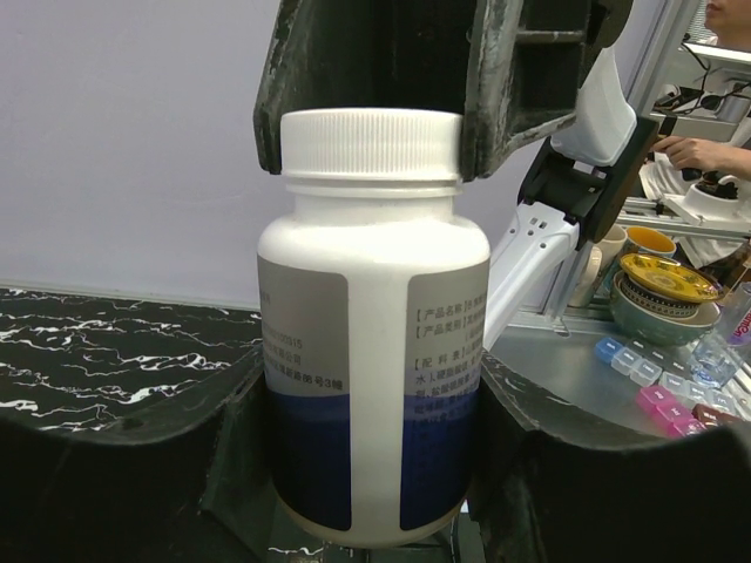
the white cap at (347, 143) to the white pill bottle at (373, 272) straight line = 23 mm.
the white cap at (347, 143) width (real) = 12 mm.
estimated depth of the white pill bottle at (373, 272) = 81 mm.
